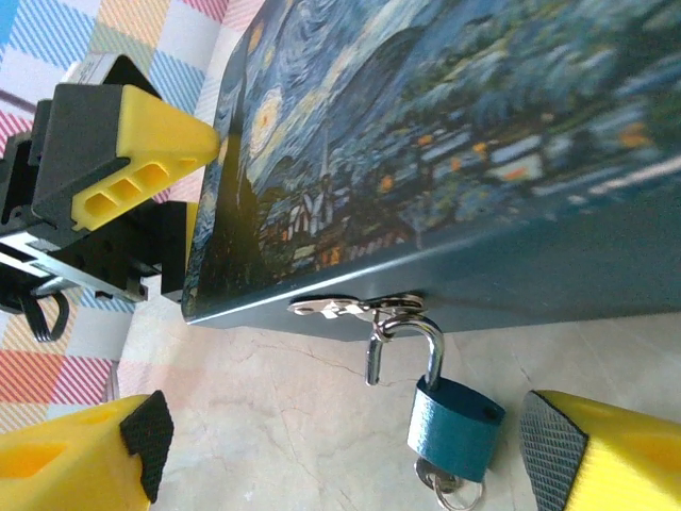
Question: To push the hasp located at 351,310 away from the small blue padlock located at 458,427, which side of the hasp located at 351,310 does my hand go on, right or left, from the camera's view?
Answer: right

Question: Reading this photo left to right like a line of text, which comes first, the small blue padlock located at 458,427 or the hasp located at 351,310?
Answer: the hasp

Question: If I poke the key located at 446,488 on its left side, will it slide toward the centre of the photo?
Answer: no

